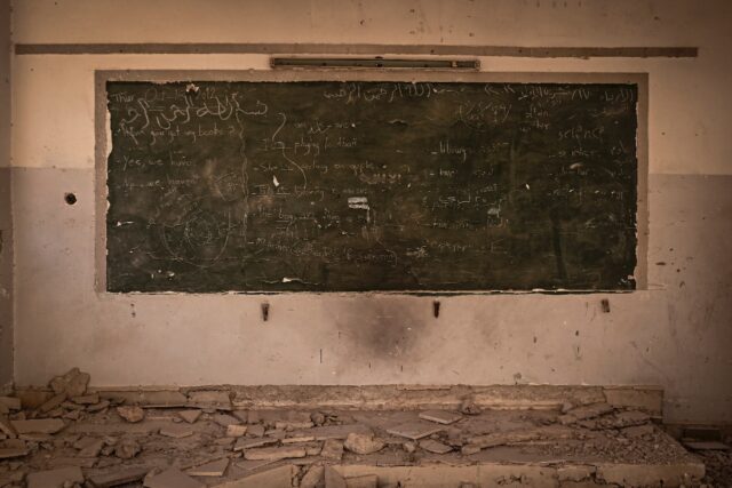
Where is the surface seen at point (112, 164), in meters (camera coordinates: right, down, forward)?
(-1.97, -0.62, 4.84)

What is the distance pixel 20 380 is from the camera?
4.88 m

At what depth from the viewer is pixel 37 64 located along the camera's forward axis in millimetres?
4801

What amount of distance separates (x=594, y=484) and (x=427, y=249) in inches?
79.4

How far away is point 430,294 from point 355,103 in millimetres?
1614

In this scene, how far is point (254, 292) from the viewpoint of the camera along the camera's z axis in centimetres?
490

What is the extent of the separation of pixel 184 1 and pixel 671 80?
3.84 m

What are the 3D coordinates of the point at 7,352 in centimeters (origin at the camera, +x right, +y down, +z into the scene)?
(-277, 84, 481)

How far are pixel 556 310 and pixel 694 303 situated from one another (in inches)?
43.4

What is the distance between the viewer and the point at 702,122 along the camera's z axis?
16.0 feet

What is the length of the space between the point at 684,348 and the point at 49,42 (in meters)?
5.52

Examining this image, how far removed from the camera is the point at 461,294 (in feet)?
16.2

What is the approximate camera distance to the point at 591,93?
4.88m

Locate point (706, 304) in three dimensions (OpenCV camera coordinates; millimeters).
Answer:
(2706, 482, 4945)

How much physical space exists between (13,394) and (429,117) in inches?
153

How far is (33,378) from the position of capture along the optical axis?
488 cm

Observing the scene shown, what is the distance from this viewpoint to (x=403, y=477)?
408 cm

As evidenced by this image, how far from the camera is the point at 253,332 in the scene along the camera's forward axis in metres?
4.91
